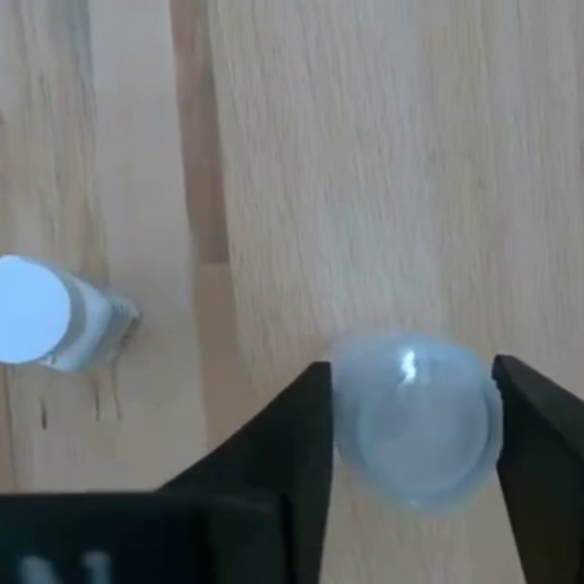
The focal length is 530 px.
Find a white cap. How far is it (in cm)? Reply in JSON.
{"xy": [31, 317], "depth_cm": 19.7}
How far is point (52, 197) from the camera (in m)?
0.279
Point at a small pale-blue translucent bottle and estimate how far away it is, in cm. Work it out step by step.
Pixel: (414, 425)
Edge pixels: (334, 426), (502, 416)
Span in the image = √((502 − 334)² + (426 − 416)²) = 168 px
Actual span ≈ 3.1 cm
Depth = focal length × actual span ÷ span in the image = 530 × 3.1 ÷ 168 = 9.8 cm
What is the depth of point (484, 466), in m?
0.094
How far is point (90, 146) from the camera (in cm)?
28.4
